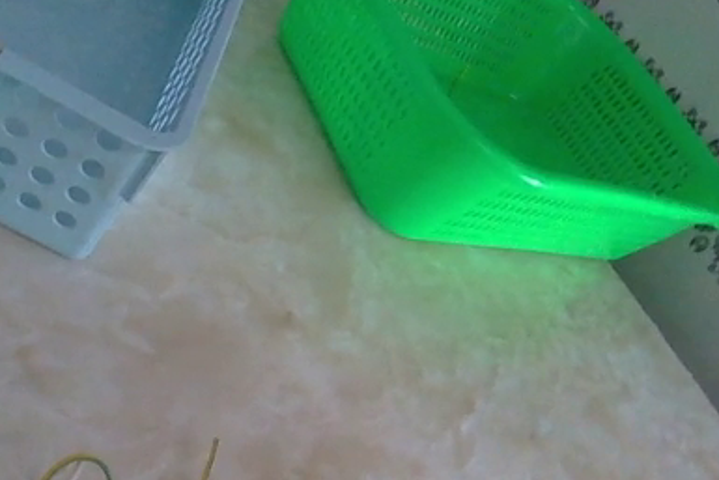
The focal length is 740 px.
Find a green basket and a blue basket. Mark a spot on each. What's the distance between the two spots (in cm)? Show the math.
Green basket: at (402, 43), depth: about 37.5 cm
Blue basket: at (75, 38), depth: about 38.4 cm
Offset across the image: about 17.0 cm
Depth offset = 38.4 - 37.5 = 0.9 cm
Total distance = sqrt(offset across the image^2 + depth offset^2) = sqrt(17.0^2 + 0.9^2) = 17.0 cm
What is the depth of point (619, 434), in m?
0.471
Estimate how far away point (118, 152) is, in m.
0.254
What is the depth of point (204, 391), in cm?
30.8
